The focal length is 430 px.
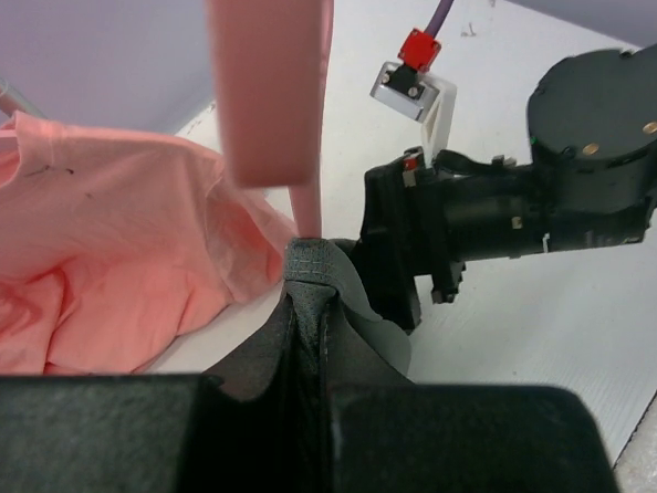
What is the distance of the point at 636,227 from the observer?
227 mm

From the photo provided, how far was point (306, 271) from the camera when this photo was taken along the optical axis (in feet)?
0.402

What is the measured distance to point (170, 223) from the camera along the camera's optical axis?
17.03 inches

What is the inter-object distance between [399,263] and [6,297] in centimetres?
54.2

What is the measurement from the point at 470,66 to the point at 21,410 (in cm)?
72.3

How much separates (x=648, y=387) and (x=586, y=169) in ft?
1.211

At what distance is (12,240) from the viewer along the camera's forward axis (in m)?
0.410

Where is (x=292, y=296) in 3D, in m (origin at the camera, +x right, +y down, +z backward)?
(-0.010, 0.014, -0.124)

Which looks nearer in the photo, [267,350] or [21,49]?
[267,350]

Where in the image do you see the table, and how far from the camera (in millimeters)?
(481, 321), 482 millimeters

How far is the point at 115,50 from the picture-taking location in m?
0.573

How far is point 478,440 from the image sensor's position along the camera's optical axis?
32 mm

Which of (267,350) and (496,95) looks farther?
(496,95)

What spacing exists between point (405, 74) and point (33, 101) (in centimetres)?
50.4

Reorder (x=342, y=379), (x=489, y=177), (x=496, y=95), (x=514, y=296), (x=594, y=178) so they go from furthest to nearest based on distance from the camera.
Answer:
(x=496, y=95)
(x=514, y=296)
(x=489, y=177)
(x=594, y=178)
(x=342, y=379)

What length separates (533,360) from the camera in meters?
0.455

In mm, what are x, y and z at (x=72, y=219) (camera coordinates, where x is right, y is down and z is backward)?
(-233, -25, -393)

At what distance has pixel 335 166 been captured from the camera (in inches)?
23.97
